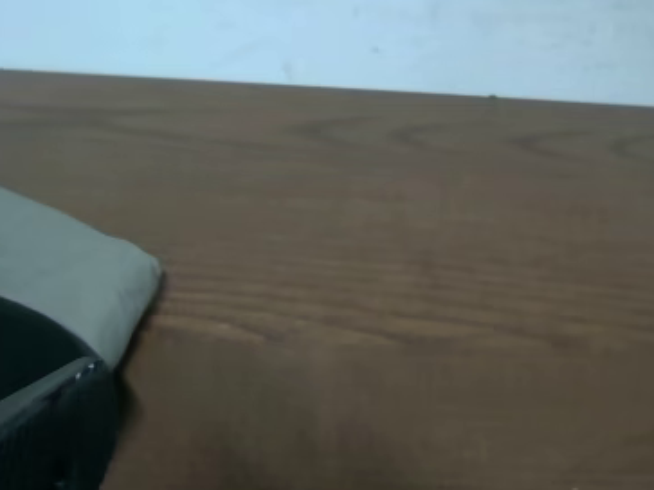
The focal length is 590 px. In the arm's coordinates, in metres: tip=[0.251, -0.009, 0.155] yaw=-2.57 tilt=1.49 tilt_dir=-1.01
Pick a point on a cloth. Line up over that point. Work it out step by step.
Cloth: at (76, 274)
Going straight down, the gripper lands: below the image
Error right in the image ≈ -0.136 m
Error up in the image ≈ 0.152 m
Image right, in the arm's axes = (cos(yaw), sin(yaw)) = (cos(-2.57), sin(-2.57)) = (-0.841, -0.541)
Image up, in the arm's axes = (-sin(yaw), cos(yaw)) = (0.541, -0.841)
Move = error right · image right + error up · image up = -0.136 · (-0.841, -0.541) + 0.152 · (0.541, -0.841) = (0.197, -0.054) m
New position = tip + move = (0.251, -0.009) + (0.197, -0.054) = (0.448, -0.063) m
Length of the move = √(0.197² + (-0.054)²) = 0.204 m
Lined up already (within 0.02 m)? 0.204 ≥ 0.02, so no
